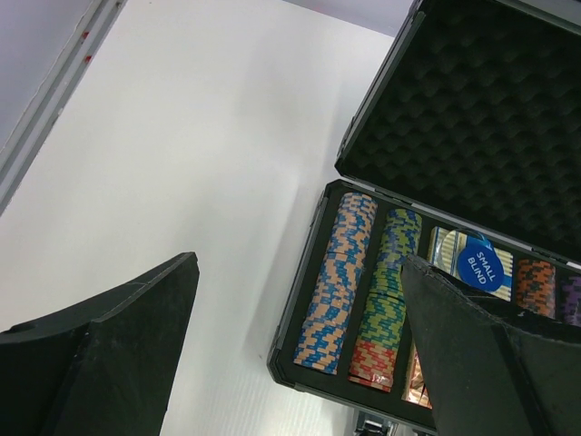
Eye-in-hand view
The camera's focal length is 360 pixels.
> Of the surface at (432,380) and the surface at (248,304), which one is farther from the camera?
surface at (248,304)
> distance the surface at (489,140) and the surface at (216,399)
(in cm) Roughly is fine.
34
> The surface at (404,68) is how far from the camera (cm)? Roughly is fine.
27
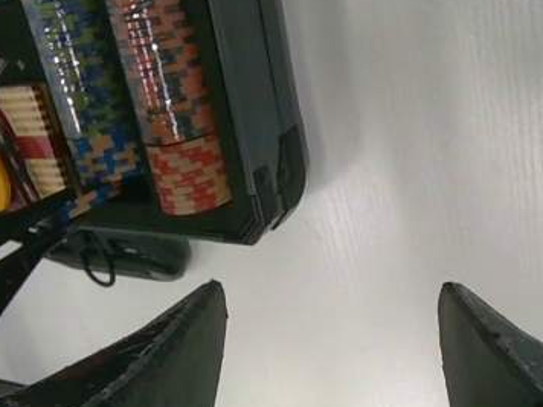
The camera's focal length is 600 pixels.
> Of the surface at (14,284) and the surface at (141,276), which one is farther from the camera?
surface at (141,276)
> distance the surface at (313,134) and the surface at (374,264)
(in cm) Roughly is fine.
8
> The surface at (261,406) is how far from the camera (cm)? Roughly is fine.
42
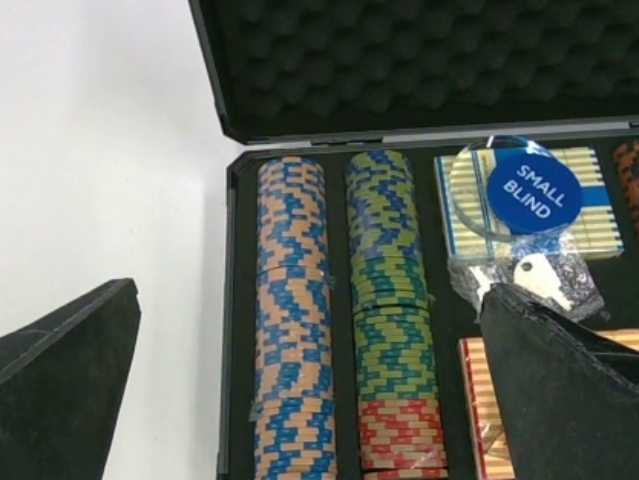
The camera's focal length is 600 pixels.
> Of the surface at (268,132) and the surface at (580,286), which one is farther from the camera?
surface at (268,132)
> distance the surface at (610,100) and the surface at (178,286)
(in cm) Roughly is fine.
29
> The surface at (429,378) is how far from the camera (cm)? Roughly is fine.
29
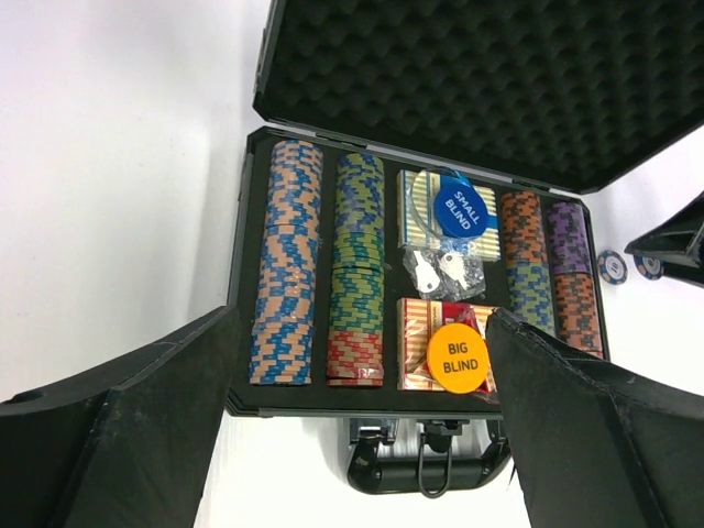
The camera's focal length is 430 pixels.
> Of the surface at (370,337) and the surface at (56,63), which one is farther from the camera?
surface at (56,63)
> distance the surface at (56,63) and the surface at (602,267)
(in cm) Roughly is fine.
56
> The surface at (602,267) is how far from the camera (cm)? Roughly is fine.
48
